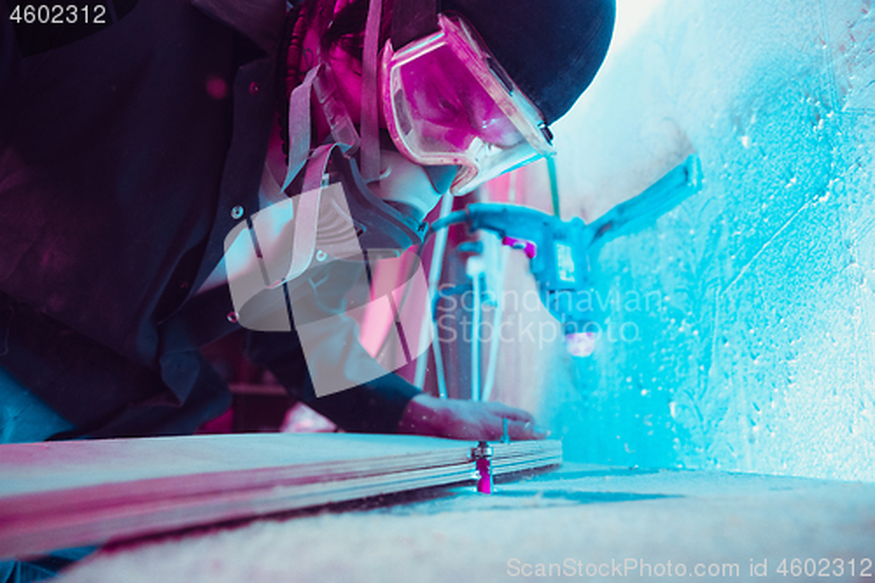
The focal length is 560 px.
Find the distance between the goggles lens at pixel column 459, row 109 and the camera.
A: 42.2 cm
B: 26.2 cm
A

